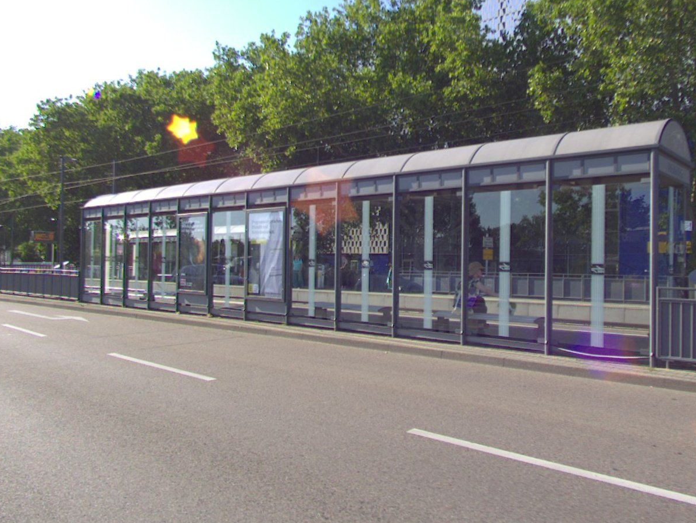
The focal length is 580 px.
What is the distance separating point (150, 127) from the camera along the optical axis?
49531mm

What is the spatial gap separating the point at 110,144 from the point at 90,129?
11.0ft

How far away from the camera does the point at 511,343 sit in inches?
326

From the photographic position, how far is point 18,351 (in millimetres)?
9895

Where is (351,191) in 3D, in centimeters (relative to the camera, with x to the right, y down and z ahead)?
(7, -121, 1042)

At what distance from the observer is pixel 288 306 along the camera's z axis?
11595 mm

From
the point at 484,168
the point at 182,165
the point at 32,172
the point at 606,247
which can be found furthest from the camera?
the point at 32,172

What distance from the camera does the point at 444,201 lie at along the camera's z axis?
1125cm

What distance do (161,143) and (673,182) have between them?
144 feet

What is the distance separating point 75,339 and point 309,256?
4.60 meters

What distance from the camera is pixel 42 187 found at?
5712 cm

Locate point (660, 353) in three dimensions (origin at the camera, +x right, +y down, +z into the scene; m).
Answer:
(3.84, 1.10, 6.90)

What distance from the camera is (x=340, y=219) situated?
1065cm

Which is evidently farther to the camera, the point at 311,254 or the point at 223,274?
the point at 223,274

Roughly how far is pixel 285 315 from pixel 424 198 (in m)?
3.56

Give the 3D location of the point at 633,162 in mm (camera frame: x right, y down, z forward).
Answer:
(3601, -1216, 7051)

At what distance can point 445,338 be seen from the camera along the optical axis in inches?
355

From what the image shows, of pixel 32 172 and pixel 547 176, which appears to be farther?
pixel 32 172

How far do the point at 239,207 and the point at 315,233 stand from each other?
2444 mm

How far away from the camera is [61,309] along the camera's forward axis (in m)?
17.5

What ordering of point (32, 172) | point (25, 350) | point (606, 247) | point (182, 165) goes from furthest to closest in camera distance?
point (32, 172)
point (182, 165)
point (25, 350)
point (606, 247)

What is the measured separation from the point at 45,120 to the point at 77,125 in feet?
9.40
